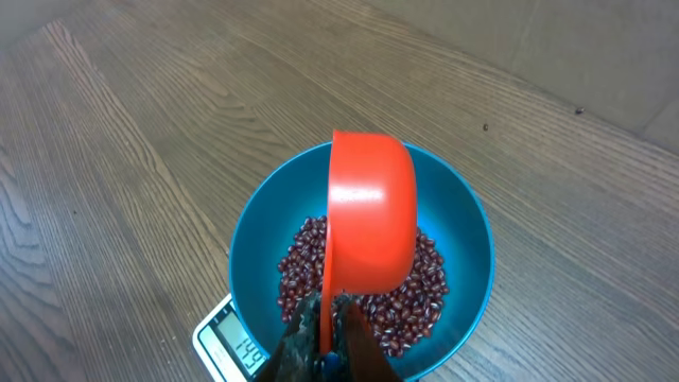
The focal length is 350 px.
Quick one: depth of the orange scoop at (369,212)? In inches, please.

4.0 inches from the camera.

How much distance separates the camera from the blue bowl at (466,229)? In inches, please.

Depth: 9.1 inches.

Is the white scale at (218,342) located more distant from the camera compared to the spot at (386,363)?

yes

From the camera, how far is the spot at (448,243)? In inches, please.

The camera is 10.1 inches from the spot at (448,243).

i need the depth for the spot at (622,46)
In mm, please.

The depth is 302 millimetres.

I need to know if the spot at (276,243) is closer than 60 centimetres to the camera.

yes

